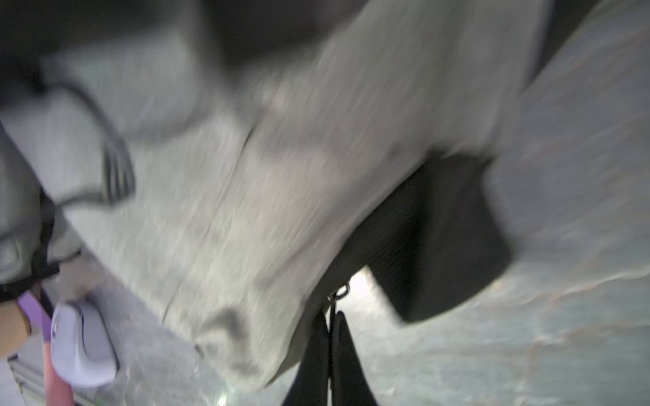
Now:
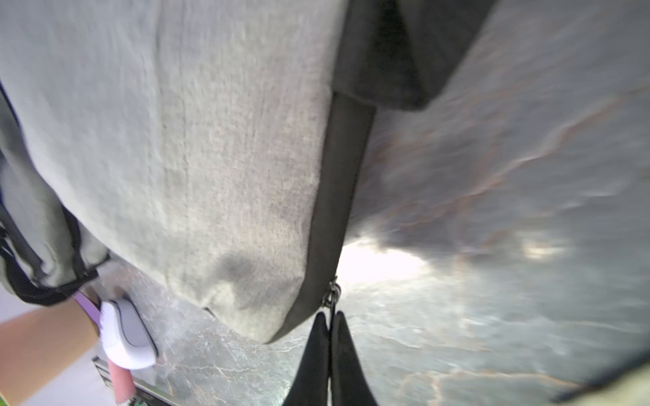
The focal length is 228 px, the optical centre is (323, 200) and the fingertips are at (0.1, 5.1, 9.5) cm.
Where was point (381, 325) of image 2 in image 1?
[429, 387]
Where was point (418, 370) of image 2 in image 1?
out of view
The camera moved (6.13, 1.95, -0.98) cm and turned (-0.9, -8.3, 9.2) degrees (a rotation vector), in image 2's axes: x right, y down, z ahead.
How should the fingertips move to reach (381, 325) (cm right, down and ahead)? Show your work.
Match in image 1: (429, 387)
Lens distortion: small
Without the rotation = (429, 387) rotated by (0.9, 8.3, -9.2) degrees = (502, 375)
Parallax in x = 502 - 381 = 121 px
Pixels from centre = 502 - 323 = 179 px
Depth = (focal length * move right - pixels from centre * move ahead) / parallax = (228 * 6.13 - 179 * (-0.98)) / 121 = (1397.64 - (-175.42)) / 121 = 1573.06 / 121 = 13.0 cm
Right of the camera: about 3.3 cm
Down from the camera: about 6.6 cm
Offset = (right, down, depth) - fingertips = (3.3, 6.6, 13.0) - (0.1, 5.1, 9.5) = (3.2, 1.5, 3.5) cm
Between the fingers? no
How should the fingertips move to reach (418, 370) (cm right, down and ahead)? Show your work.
Match in image 1: out of view, so can't triangulate
Depth: about 12.9 cm
Right of the camera: about 5.4 cm
Down from the camera: about 9.0 cm
Offset = (right, down, depth) - fingertips = (5.4, 9.0, 12.9) - (0.1, 5.1, 9.5) = (5.3, 3.9, 3.4) cm
Between the fingers? no
